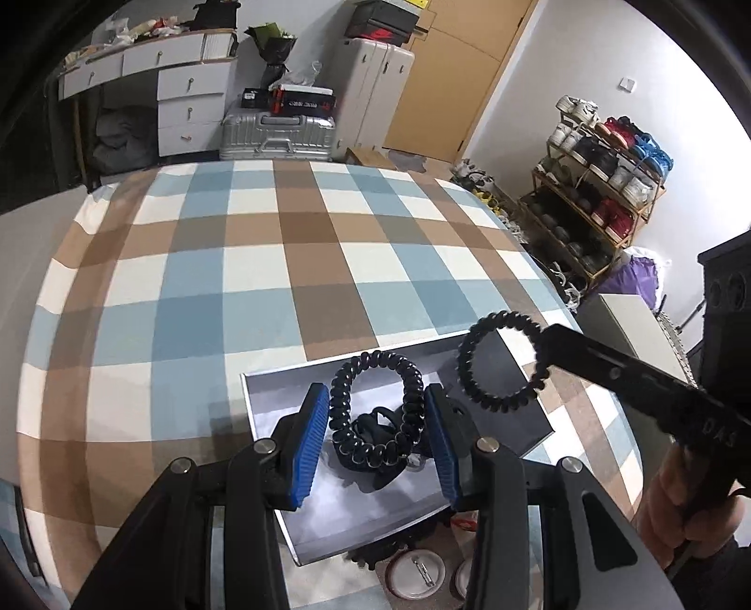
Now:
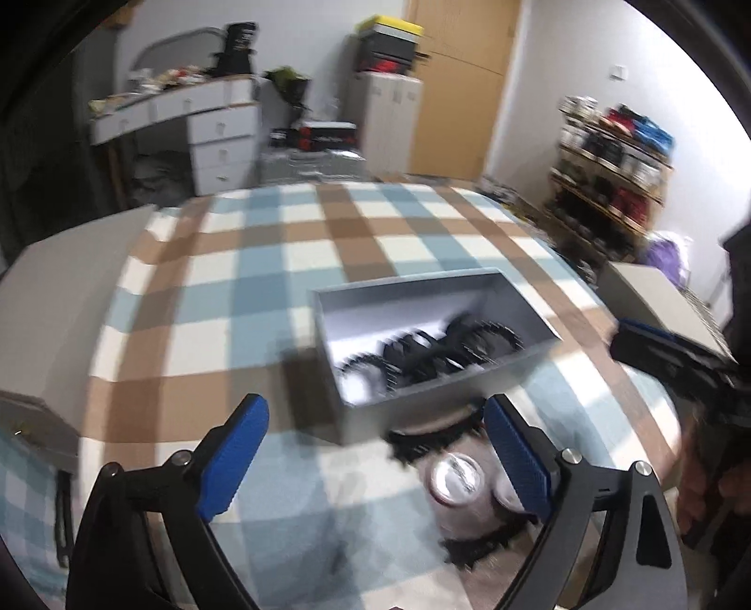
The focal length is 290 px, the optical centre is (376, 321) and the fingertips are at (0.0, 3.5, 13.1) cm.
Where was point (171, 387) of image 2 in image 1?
[92, 456]
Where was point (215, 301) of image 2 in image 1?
[136, 332]
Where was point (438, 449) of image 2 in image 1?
[398, 545]
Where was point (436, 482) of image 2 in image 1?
[395, 578]
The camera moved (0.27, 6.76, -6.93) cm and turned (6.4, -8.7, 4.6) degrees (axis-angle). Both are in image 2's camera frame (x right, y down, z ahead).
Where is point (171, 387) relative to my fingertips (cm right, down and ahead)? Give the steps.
In image 1: (92, 456)
Lens distortion: too large to triangulate
Depth by eye ~ 19.6 cm
Right of the camera ~ -17.4 cm
Down from the camera ~ 5.7 cm
Offset = (right, down, depth) - fingertips = (-17.4, 5.7, 19.6) - (0.0, 3.5, 13.1) = (-17.4, 2.2, 6.5) cm
Is that point where the fingertips would close? no
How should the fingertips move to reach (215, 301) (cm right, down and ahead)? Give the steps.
In image 1: (136, 332)
Lens distortion: too large to triangulate
Depth by eye ~ 27.3 cm
Right of the camera ~ -17.1 cm
Down from the camera ~ -2.1 cm
Offset = (right, down, depth) - fingertips = (-17.1, -2.1, 27.3) - (0.0, 3.5, 13.1) = (-17.1, -5.6, 14.2) cm
Is that point where the fingertips would close? no
